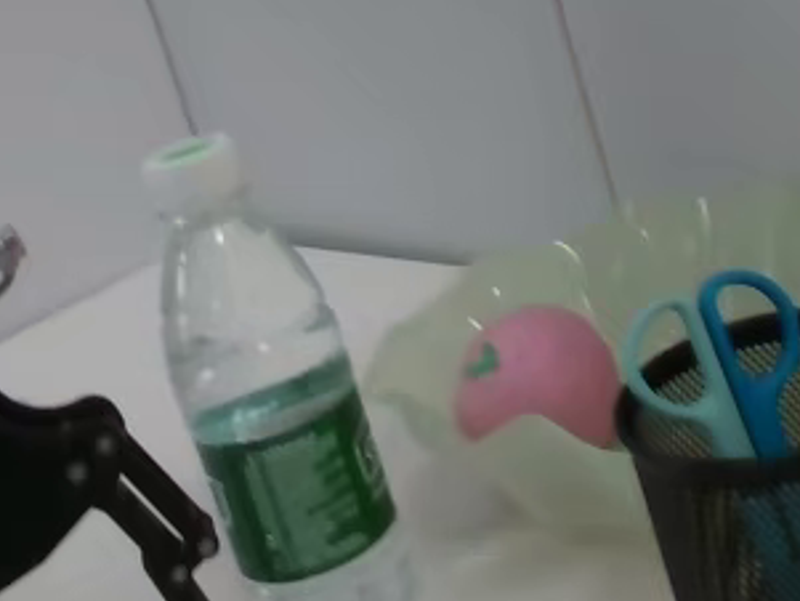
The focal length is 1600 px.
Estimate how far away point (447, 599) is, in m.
0.563
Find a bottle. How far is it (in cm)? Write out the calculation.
Position in the image: (269, 402)
Opposite edges: (185, 416), (349, 362)
Span in pixels = √((349 - 185)² + (416 - 362)²) = 173 px
Physical span ≈ 5.8 cm
Distance = focal length × physical span / span in pixels = 1600 × 5.8 / 173 = 53.6 cm
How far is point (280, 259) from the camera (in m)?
0.547
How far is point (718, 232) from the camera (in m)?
0.689
